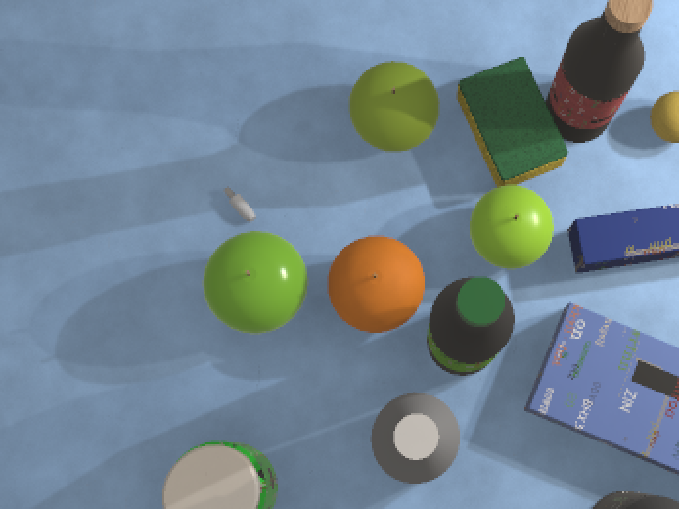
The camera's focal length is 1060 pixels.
distance camera to the sponge at (511, 122) - 877 millimeters
the surface at (517, 98) depth - 881 millimeters
distance between the sponge at (511, 122) and the jar at (220, 492) - 372 millimeters
the surface at (517, 98) / the surface at (302, 388) distance - 300 millimeters
camera range to the jar at (220, 492) - 782 millimeters
range the surface at (200, 484) to the surface at (202, 75) - 357 millimeters
